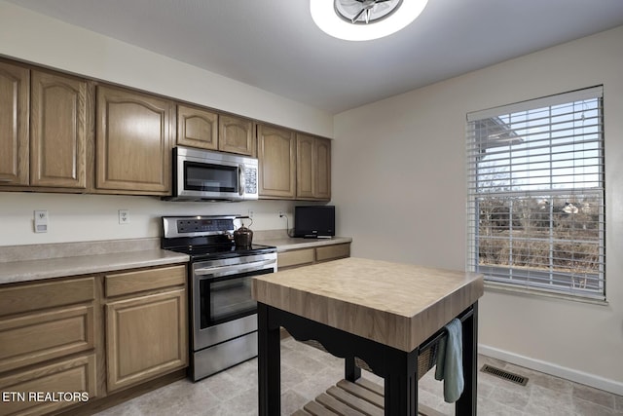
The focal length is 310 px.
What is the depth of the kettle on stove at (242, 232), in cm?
275.8
